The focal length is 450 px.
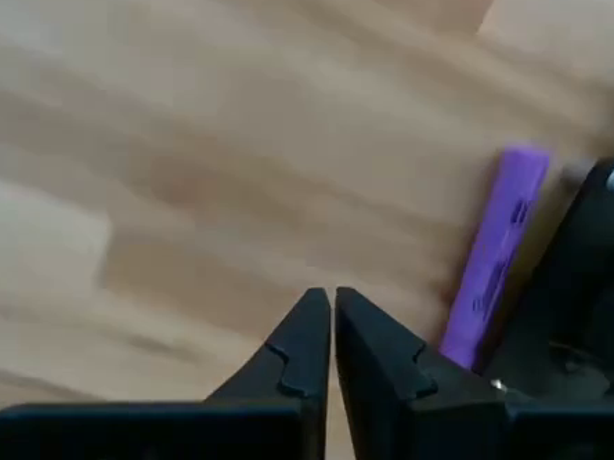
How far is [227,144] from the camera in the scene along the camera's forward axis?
192mm

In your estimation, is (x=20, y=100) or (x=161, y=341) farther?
(x=161, y=341)

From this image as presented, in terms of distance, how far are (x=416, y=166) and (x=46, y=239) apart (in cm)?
16.8

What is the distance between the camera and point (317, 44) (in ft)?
0.612

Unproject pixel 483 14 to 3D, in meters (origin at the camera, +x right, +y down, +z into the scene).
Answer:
(0.075, -0.092, 0.192)

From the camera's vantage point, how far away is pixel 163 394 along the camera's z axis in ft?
0.718

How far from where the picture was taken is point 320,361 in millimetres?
69

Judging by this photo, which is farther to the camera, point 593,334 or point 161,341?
point 161,341

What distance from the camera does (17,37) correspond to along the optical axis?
17.1cm

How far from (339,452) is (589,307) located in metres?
0.143

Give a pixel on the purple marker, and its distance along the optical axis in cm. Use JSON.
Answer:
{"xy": [494, 253], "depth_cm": 20.7}

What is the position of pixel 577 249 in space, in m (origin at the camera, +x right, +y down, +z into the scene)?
(0.120, 0.009, 0.203)

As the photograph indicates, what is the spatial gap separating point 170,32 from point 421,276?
156 mm

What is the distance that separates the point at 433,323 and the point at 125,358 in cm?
15.2

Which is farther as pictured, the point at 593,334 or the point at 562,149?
the point at 562,149

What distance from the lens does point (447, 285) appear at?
22.3 cm

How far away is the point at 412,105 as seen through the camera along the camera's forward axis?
19.8 centimetres

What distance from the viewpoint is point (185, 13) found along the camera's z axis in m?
0.177
